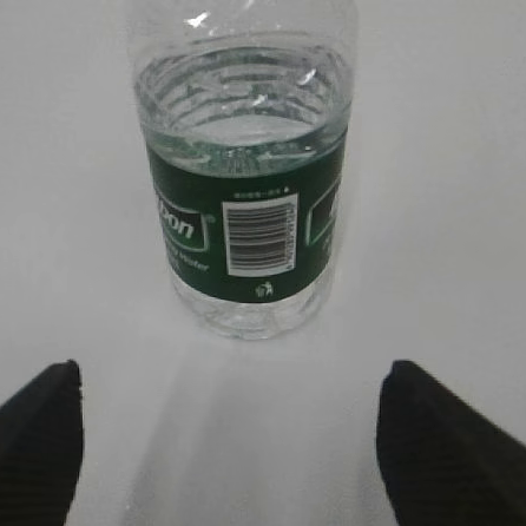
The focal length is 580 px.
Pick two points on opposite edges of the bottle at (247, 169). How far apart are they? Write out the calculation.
Physical size ~ 5.4 cm
Edges: (151, 169), (340, 169)
Size in pixels = 340 - 151 = 189 px
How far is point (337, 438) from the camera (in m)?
0.185
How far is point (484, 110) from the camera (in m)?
0.301
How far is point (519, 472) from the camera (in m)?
0.078
